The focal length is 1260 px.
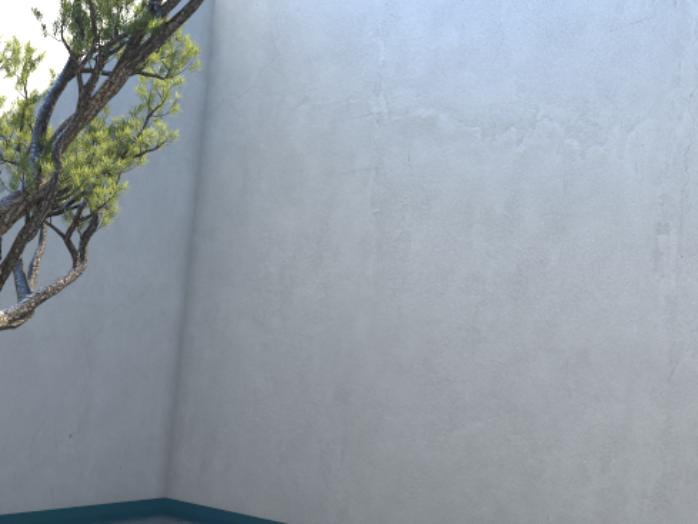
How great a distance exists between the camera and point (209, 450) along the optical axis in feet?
20.6

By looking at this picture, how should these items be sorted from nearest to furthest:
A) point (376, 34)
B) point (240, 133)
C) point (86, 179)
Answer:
point (86, 179) → point (376, 34) → point (240, 133)

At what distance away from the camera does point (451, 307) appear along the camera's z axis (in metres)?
5.59

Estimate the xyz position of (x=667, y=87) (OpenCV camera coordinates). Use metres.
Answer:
(1.29, -0.71, 5.14)

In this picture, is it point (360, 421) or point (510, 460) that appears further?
point (360, 421)

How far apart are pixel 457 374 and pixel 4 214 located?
2811 mm

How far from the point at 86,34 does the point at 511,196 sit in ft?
7.92

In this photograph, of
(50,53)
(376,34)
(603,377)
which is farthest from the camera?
(376,34)

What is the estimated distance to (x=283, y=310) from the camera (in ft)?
20.0

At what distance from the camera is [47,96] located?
135 inches

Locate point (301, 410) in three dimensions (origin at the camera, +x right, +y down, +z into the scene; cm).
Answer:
(-22, 70, 598)

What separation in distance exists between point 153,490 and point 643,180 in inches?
113

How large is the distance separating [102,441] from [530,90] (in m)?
2.58

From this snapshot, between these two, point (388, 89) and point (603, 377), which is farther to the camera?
point (388, 89)

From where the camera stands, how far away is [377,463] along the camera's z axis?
226 inches

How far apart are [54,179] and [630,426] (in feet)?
9.23

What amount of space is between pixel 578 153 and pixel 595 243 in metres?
0.39

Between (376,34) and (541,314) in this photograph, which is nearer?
(541,314)

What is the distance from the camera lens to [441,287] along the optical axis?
222 inches

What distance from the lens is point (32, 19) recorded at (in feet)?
18.0

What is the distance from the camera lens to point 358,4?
600 cm

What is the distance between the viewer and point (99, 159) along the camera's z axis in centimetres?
339

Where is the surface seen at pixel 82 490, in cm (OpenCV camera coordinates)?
(-125, 107, 590)
